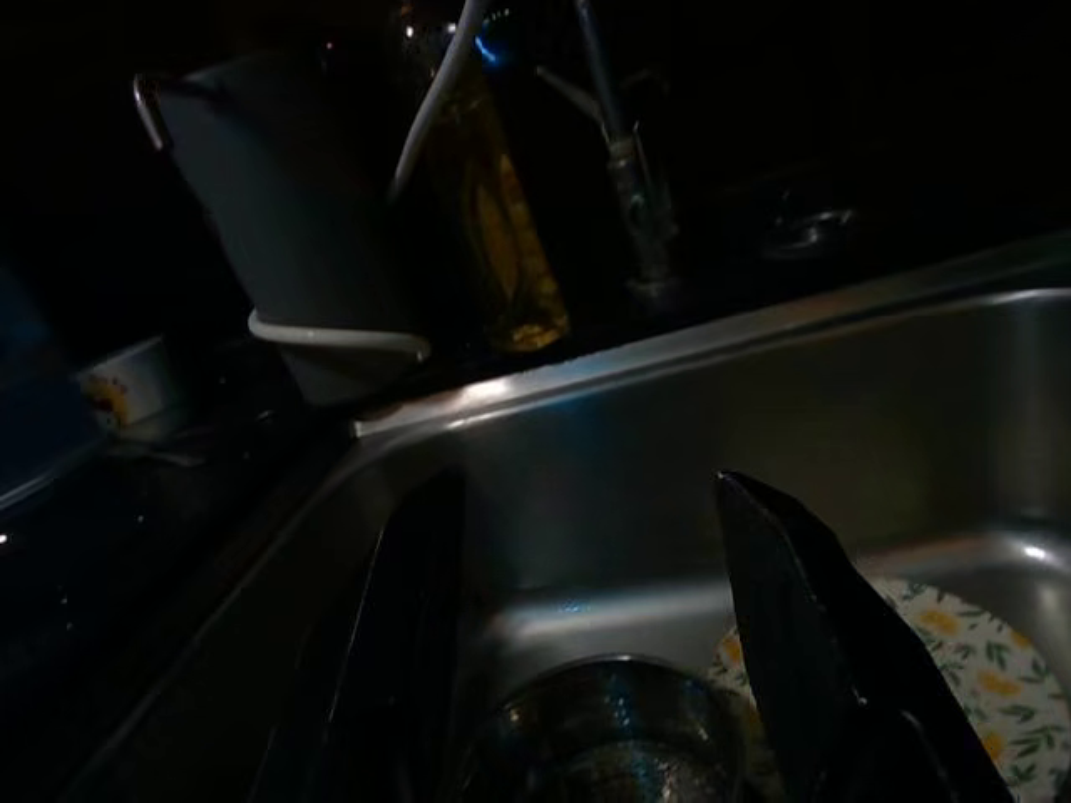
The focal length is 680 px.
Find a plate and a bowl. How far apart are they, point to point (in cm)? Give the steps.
Plate: at (986, 668), depth ≈ 37.7 cm
Bowl: at (609, 730), depth ≈ 39.0 cm
Gap across the image ≈ 21.4 cm
Depth gap = 39.0 - 37.7 = 1.3 cm
Distance = √(gap across the image² + depth gap²) = √(21.4² + 1.3²) = 21.4 cm
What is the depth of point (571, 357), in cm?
47.5
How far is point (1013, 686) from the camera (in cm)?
36.3
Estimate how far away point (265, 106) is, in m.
0.43
